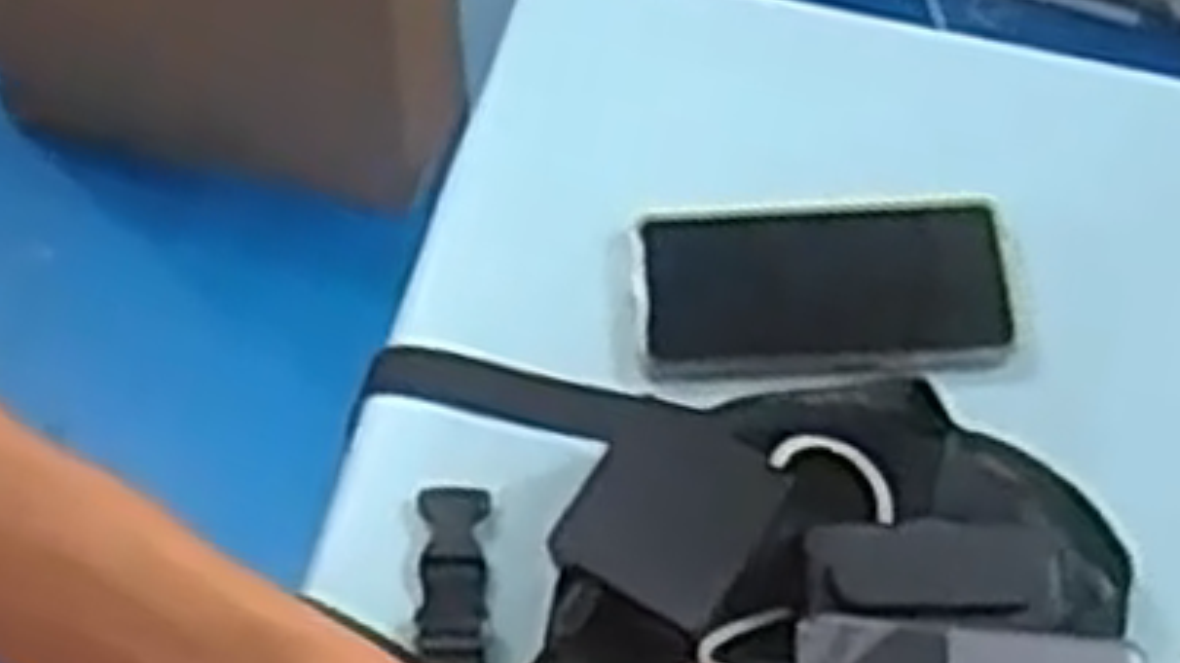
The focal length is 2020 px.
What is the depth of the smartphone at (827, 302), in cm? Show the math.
Opposite edges: (637, 302), (1012, 283)
Physical size across the line of sight ~ 16.3 cm
Size in pixels = sqrt((1012 - 637)**2 + (302 - 283)**2) = 375 px
Depth = focal length * physical size / size in pixels = 2020 * 16.3 / 375 = 87.8 cm
